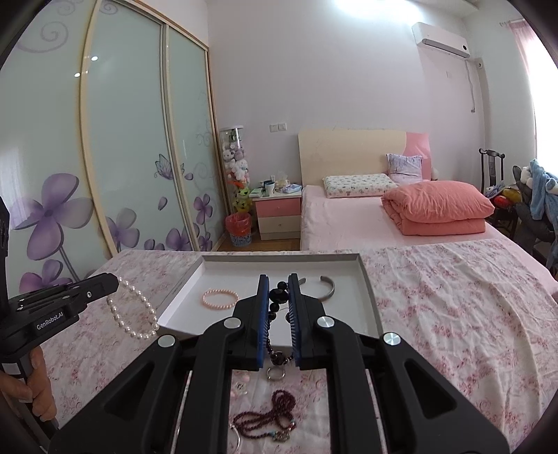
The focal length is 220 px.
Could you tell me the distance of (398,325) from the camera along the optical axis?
249 mm

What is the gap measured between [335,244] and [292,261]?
0.747m

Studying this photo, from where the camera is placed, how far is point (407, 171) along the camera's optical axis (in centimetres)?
184.7

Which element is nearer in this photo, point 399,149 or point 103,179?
point 103,179

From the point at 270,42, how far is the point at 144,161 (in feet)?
6.000

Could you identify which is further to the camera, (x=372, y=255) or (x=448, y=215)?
(x=448, y=215)

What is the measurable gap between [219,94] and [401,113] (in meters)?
1.998

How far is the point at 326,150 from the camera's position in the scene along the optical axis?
2041 millimetres

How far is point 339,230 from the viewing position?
48.68 inches

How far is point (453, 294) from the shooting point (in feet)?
0.872

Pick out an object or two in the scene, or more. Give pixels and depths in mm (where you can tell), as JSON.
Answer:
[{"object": "ring", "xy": [276, 373]}, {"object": "dark bead strand", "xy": [276, 294]}, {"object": "tray", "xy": [370, 297], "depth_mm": 287}, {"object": "maroon bead necklace", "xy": [270, 417]}, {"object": "pearl bracelet", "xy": [134, 313]}]

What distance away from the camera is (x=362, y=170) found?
205.1cm

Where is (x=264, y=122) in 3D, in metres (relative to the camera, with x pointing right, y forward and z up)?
(-0.150, 2.068, 1.086)

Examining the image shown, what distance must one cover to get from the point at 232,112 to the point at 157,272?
2.096 m

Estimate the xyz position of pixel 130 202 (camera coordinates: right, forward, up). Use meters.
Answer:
(-0.861, 1.038, 0.144)

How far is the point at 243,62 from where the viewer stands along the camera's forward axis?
181.3 centimetres

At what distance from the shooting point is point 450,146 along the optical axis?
1.823 m

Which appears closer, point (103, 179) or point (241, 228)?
point (103, 179)
